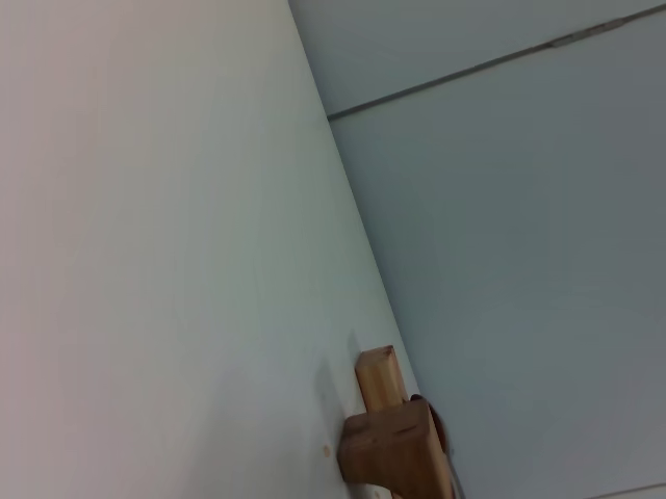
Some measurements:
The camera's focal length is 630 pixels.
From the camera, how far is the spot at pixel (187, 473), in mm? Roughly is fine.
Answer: 103
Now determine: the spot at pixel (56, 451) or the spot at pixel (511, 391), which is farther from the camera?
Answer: spot at pixel (511, 391)
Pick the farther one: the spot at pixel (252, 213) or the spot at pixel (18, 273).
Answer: spot at pixel (252, 213)
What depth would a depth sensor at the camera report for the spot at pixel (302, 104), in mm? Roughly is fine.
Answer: 360
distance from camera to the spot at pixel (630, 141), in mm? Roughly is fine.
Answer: 451
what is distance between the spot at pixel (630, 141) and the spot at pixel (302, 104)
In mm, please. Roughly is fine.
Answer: 245
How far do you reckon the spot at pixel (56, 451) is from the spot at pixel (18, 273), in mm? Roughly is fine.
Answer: 22
